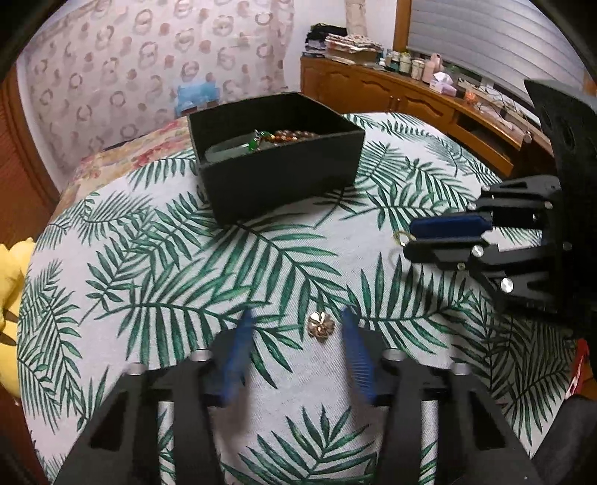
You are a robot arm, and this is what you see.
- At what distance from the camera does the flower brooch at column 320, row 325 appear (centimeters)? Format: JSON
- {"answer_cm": 12.7}
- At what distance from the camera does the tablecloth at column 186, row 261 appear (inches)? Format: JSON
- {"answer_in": 5.9}
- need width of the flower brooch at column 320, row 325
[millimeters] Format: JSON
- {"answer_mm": 16}
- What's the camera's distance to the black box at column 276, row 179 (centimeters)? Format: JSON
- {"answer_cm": 15.7}
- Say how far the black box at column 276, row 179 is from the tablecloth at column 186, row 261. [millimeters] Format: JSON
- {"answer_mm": 87}
